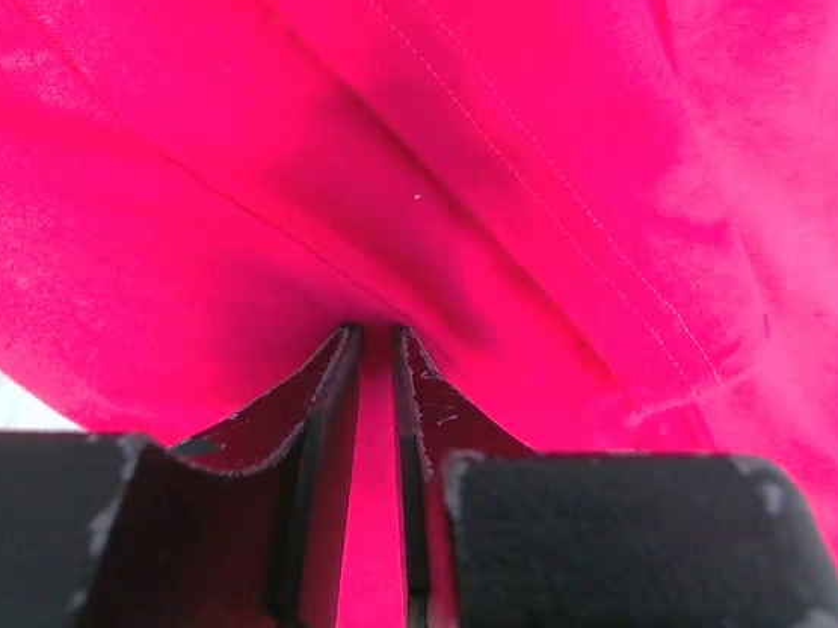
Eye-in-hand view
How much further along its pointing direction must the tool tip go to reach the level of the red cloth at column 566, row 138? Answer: about 0.027 m
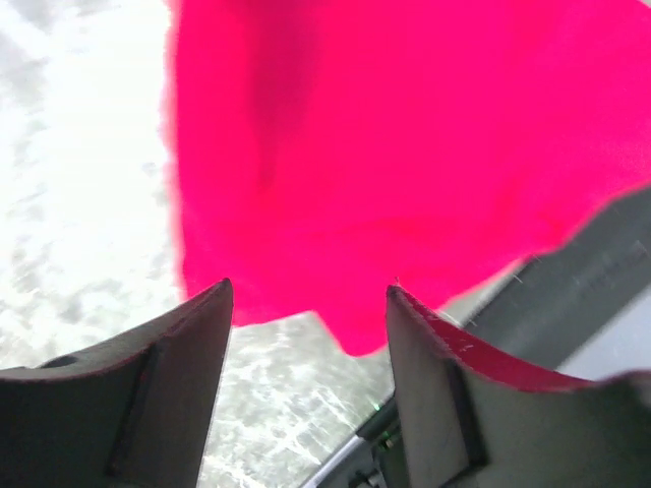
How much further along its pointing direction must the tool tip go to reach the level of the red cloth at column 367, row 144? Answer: about 0.101 m
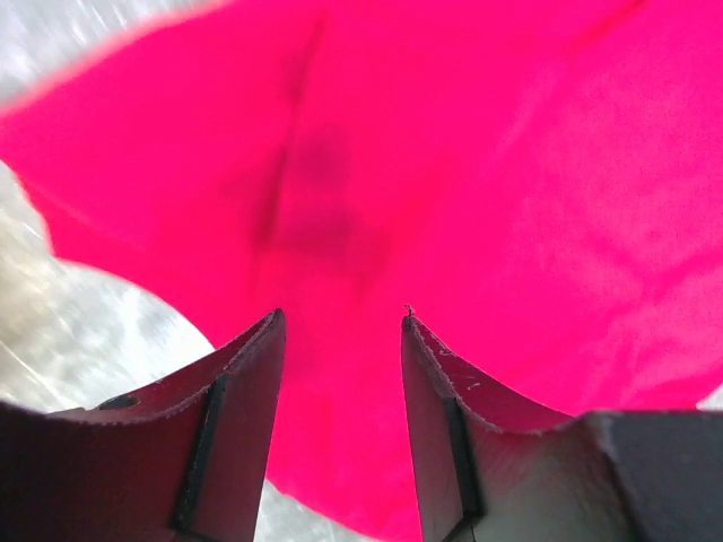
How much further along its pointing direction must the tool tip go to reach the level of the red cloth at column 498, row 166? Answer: about 0.105 m
